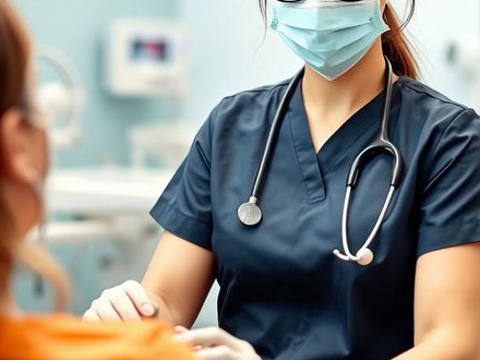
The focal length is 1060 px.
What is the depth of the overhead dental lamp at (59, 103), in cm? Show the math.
Opposite edges: (55, 48), (64, 148)
True size: about 34.1 cm
Apparent size = sqrt((64 - 55)^2 + (148 - 48)^2) = 100 px
Distance from the camera = focal length * true size / apparent size = 1060 * 34.1 / 100 = 361.5 cm
